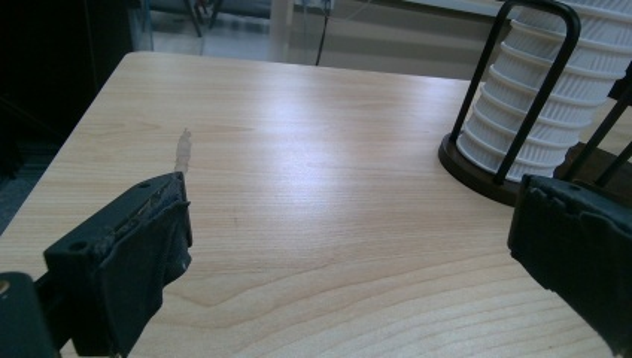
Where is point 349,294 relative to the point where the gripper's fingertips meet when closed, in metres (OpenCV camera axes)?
(0.006, 0.048, 0.041)

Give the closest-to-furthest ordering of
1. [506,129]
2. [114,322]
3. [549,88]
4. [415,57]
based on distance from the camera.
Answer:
1. [114,322]
2. [549,88]
3. [506,129]
4. [415,57]

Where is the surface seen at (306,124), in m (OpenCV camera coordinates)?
(-0.009, -0.050, 0.298)

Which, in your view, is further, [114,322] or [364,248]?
[364,248]

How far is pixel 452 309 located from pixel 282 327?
0.272 feet

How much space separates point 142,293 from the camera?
0.223 feet

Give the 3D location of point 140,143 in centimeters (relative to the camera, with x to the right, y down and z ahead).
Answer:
(-12.4, -2.5, 22.9)

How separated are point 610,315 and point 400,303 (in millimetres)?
97

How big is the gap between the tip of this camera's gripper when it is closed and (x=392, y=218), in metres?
0.102

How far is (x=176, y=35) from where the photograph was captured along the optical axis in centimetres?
278.9

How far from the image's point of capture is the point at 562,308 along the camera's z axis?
168mm

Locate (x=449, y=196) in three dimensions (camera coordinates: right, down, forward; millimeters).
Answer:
(98, 13, 237)

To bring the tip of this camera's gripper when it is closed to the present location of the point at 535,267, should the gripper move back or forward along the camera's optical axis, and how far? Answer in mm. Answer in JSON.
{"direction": "back", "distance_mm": 31}

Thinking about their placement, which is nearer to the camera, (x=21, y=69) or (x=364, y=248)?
(x=364, y=248)

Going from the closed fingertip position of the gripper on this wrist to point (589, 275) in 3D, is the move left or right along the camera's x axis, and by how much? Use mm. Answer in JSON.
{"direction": "right", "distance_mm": 49}

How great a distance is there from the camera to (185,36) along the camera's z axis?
110.47 inches

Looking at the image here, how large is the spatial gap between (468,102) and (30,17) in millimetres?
1212

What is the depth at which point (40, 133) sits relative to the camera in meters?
1.131

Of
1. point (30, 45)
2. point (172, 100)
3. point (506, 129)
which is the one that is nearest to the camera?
point (506, 129)

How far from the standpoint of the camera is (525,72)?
21.7 centimetres

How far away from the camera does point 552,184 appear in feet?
0.262

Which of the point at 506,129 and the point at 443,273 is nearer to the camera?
the point at 443,273

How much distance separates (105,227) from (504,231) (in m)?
0.227

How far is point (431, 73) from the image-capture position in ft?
5.552

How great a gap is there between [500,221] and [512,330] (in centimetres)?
8.9

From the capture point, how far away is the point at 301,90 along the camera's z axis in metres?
0.368

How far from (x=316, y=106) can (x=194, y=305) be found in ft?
0.791
